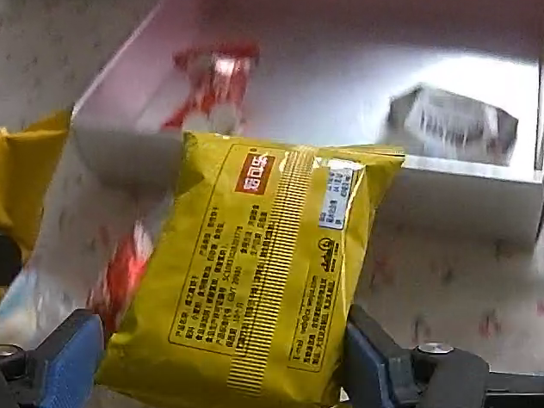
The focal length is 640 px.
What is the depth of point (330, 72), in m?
0.40
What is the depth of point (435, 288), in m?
0.27
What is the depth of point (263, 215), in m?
0.14
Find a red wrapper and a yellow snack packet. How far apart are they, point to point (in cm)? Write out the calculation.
Red wrapper: pixel (217, 81), depth ≈ 36.6 cm
Yellow snack packet: pixel (260, 262), depth ≈ 13.4 cm
Offset in the image plane ≈ 6.9 cm
Depth offset = 36.6 - 13.4 = 23.2 cm
Straight-line distance = √(offset in the image plane² + depth offset²) = √(6.9² + 23.2²) = 24.2 cm
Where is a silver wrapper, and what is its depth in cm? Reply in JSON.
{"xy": [454, 120], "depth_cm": 29.6}
